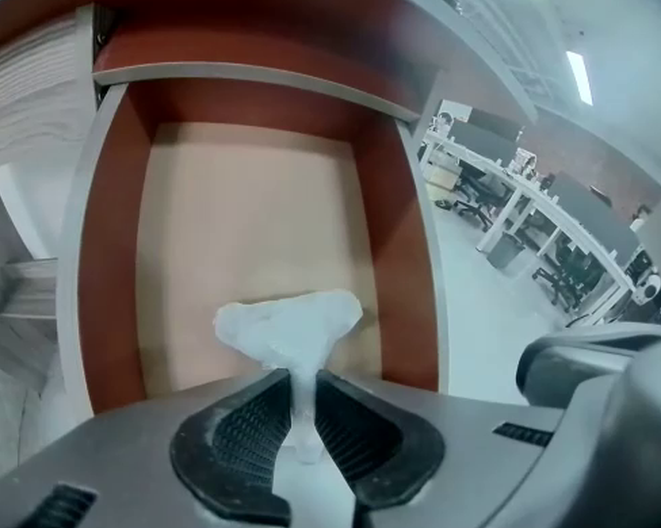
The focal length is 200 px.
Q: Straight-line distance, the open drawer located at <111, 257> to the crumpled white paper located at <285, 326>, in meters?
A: 0.099 meters or so.
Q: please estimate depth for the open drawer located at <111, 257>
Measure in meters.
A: I'd say 0.066 meters.
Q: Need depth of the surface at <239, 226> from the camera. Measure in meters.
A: Approximately 0.125 meters.
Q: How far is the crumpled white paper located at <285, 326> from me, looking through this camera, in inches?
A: 4.3 inches from the camera.
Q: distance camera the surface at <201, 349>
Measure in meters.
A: It's 0.102 meters away.
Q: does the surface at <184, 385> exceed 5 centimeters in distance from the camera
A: yes
